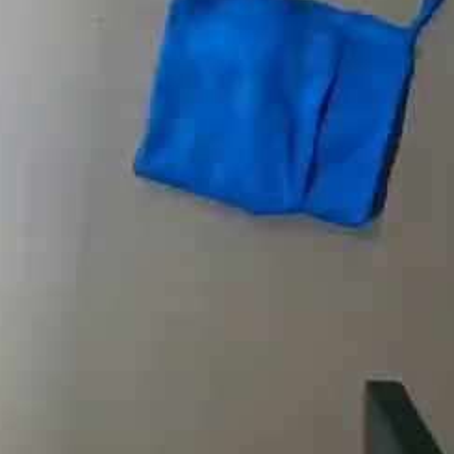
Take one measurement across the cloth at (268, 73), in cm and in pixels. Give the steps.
Actual size ≈ 16.8 cm
Edges: (161, 49), (402, 103)
Apparent size = sqrt((402 - 161)^2 + (103 - 49)^2) = 247 px
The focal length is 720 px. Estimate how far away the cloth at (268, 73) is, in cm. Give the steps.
Distance = focal length * actual size / apparent size = 720 * 16.8 / 247 = 49.0 cm
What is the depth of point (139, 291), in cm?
52.5
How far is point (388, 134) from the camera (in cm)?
49.0
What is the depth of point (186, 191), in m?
0.514
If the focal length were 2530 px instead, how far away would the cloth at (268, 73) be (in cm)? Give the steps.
Distance = focal length * actual size / apparent size = 2530 * 16.8 / 247 = 172.1 cm
